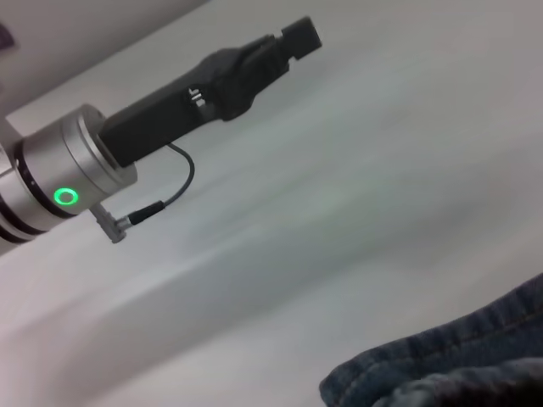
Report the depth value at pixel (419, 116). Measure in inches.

16.2

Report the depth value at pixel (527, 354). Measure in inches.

11.1

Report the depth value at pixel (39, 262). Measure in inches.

18.0

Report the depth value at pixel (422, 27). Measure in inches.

18.3

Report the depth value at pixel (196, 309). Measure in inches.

14.9

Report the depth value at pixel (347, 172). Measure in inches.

15.9

